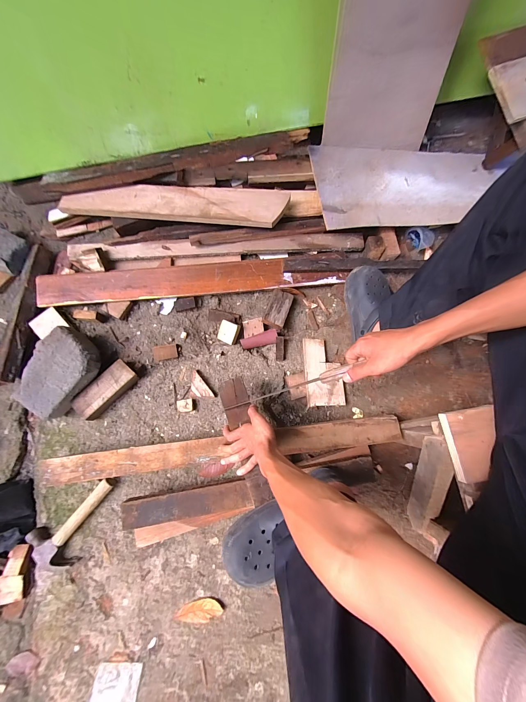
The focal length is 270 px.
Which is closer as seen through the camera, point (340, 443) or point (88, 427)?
point (340, 443)

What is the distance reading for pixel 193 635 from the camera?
598mm

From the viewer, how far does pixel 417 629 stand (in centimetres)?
17.7

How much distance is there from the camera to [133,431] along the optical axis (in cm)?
68.5

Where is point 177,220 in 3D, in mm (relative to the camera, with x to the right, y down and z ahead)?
(-228, -348, 710)

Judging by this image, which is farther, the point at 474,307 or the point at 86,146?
the point at 86,146

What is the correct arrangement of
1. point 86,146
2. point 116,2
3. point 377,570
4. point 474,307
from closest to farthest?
point 377,570
point 474,307
point 116,2
point 86,146

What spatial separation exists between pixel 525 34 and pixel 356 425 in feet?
3.777

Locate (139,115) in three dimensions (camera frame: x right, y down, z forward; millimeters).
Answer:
(-321, -611, 694)

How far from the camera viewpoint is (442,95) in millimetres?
841

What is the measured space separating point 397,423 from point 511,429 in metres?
0.273

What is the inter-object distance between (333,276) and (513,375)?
46.8 centimetres

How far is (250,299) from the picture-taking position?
2.539ft

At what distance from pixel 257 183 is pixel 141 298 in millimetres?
471

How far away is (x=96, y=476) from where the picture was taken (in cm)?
58.3

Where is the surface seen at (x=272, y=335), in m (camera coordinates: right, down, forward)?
(0.026, -0.042, 0.727)

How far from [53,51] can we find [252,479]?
1.035 m

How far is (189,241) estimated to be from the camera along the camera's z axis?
721 millimetres

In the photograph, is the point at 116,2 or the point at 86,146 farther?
the point at 86,146

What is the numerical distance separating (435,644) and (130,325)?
79.2 cm

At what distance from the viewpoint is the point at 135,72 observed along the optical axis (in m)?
0.644

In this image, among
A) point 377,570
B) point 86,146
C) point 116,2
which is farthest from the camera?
point 86,146

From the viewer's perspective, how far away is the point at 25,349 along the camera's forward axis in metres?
0.696
